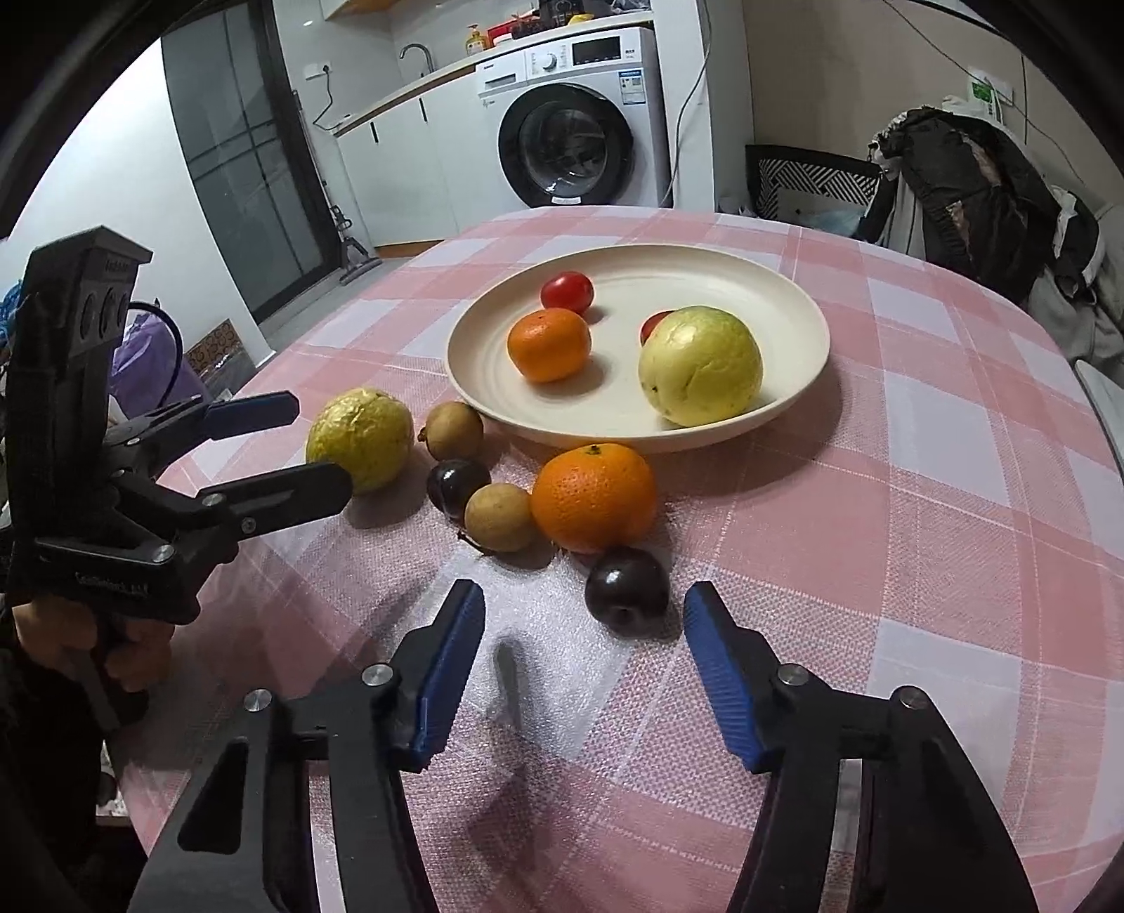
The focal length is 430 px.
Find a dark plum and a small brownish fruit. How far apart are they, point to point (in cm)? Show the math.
Dark plum: pixel (454, 480), depth ≈ 15.3 cm
Small brownish fruit: pixel (497, 515), depth ≈ 13.9 cm
Gap across the image ≈ 2.2 cm
Depth gap = 15.3 − 13.9 = 1.4 cm
Distance = √(gap across the image² + depth gap²) = √(2.2² + 1.4²) = 2.6 cm
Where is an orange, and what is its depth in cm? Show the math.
Position in the image: (595, 498)
Opposite edges: (533, 516), (655, 480)
Span in the image = √((655 − 533)² + (516 − 480)²) = 127 px
True span ≈ 3.9 cm
Distance from the camera = focal length × true span ÷ span in the image = 430 × 3.9 ÷ 127 = 13.2 cm
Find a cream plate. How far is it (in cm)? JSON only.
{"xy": [638, 280], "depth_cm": 26.2}
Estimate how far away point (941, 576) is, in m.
0.115
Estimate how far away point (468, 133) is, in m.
1.151
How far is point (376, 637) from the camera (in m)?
0.137
